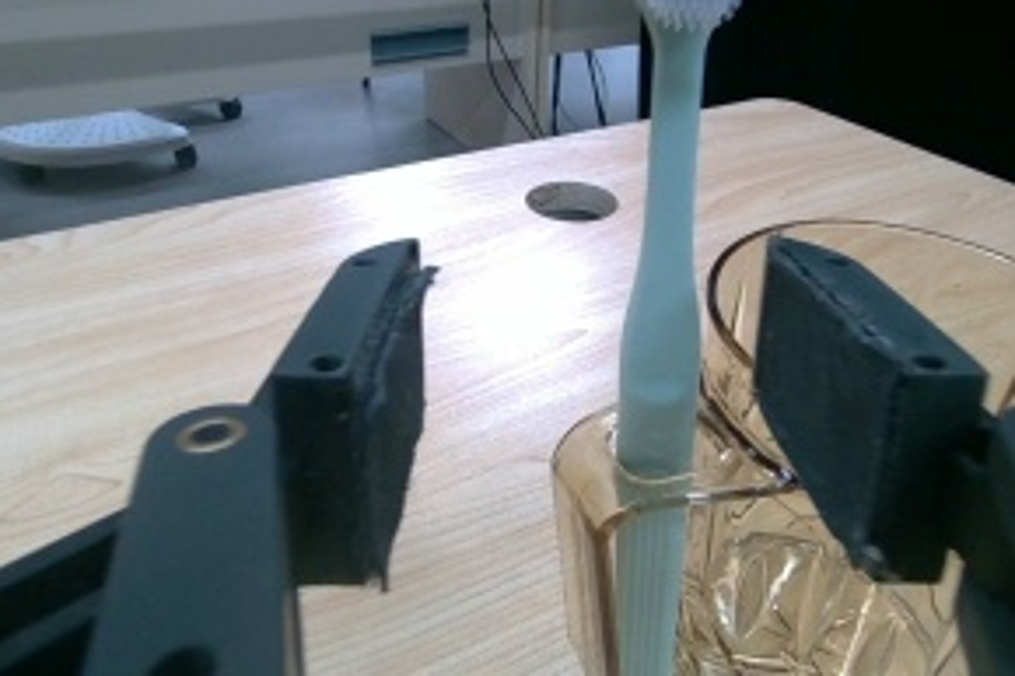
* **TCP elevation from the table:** 11.5 cm
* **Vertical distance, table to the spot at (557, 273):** 0.0 cm
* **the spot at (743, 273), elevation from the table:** 9.5 cm
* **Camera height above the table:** 17.8 cm
